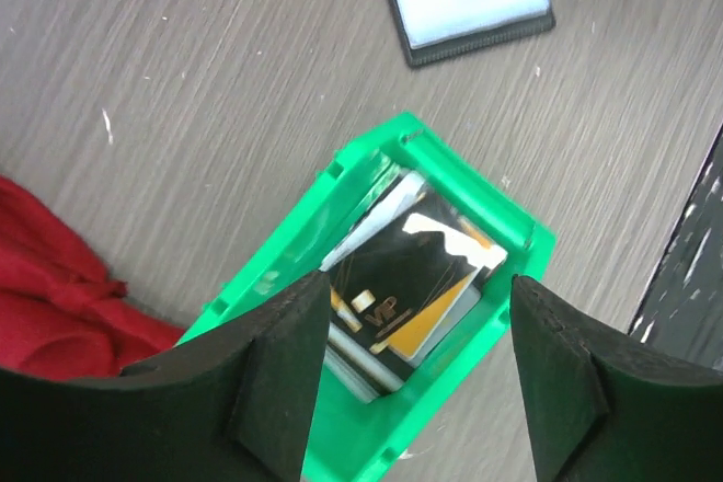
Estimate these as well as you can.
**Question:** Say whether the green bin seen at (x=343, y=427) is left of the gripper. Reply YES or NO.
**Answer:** YES

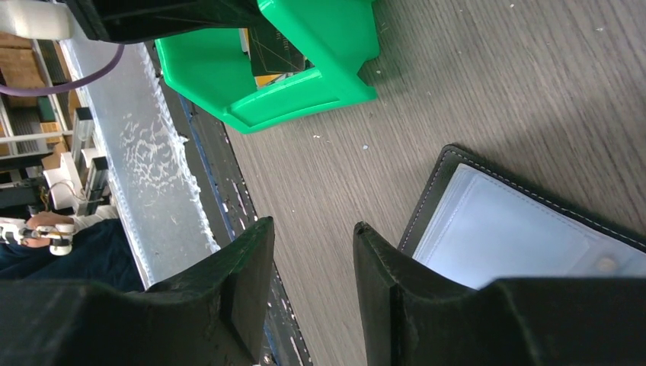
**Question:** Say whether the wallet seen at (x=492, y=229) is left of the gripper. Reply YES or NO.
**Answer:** NO

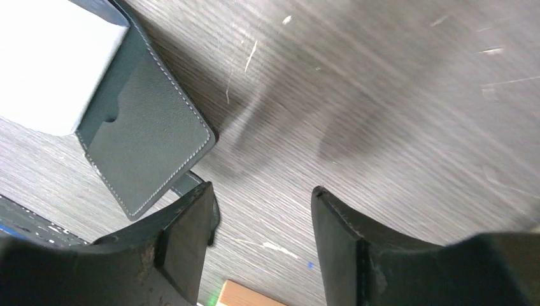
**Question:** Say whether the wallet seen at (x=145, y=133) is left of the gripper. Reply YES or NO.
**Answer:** YES

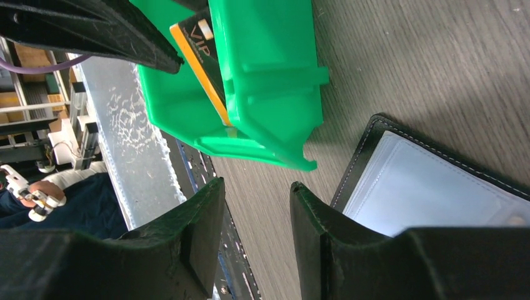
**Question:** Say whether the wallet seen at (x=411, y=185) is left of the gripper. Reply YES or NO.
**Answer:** NO

